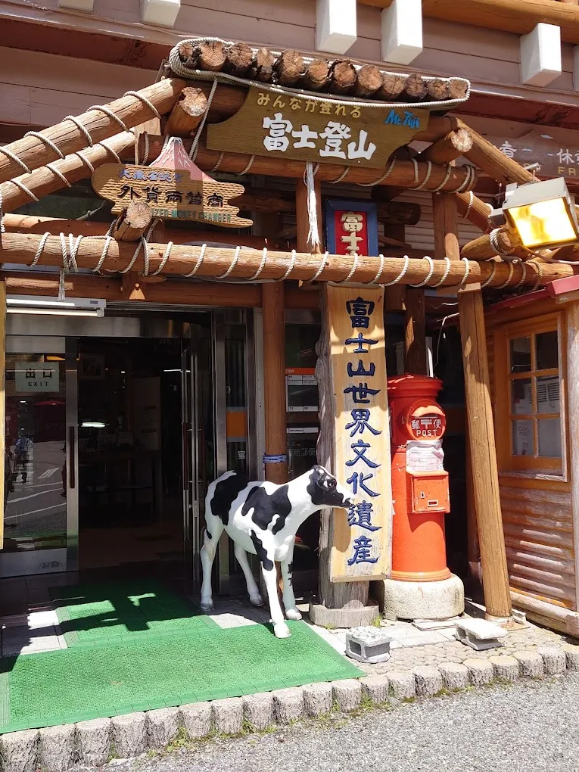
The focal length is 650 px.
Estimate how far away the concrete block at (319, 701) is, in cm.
434.0
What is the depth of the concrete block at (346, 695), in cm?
442.6
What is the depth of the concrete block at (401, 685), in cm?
458.2
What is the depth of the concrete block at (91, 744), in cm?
384.6
